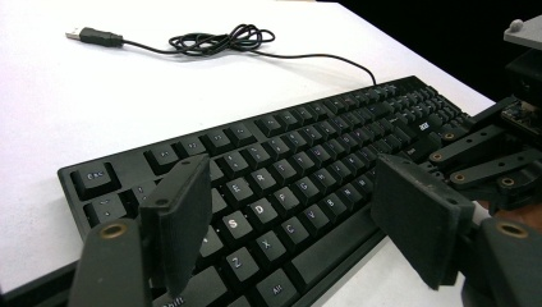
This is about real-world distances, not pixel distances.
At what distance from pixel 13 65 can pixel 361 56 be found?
41.8 cm

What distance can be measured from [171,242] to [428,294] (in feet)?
0.609

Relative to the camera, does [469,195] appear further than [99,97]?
No

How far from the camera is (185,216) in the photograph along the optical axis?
0.077 m

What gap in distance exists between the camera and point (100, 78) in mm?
228

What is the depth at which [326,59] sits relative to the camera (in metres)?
0.394

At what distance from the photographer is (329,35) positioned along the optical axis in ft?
1.528

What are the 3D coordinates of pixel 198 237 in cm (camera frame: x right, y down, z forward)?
(-2.3, 2.7, 8.9)

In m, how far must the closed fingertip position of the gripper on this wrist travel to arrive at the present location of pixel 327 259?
0.072

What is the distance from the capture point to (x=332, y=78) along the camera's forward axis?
0.358 metres

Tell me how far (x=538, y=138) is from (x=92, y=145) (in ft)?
0.899

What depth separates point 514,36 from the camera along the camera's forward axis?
0.153m

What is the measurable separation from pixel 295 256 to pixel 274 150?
2.97 inches

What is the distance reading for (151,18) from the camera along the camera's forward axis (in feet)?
1.064

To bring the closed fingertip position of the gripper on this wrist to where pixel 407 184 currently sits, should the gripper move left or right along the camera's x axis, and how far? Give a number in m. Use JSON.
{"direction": "right", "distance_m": 0.030}

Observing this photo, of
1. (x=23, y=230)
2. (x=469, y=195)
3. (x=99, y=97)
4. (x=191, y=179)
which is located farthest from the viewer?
(x=99, y=97)

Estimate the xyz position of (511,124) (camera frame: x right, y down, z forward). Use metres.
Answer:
(0.153, -0.018, 0.174)

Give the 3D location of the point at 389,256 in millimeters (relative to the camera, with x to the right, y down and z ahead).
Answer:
(83, 72, 193)

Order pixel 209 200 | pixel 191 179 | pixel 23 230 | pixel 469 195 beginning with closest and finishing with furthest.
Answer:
pixel 191 179
pixel 209 200
pixel 23 230
pixel 469 195

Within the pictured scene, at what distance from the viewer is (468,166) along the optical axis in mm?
187

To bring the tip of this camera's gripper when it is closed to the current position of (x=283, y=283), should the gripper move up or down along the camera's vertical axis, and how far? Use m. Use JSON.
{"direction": "down", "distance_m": 0.058}

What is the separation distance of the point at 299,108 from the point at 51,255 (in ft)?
0.636

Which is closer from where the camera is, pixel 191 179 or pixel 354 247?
pixel 191 179

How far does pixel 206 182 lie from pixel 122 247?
0.040 metres

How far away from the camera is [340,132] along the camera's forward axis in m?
0.243

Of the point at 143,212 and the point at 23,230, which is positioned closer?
the point at 143,212

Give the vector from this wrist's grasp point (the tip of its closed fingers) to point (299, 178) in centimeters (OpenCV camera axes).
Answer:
(1.1, 1.0, 8.3)
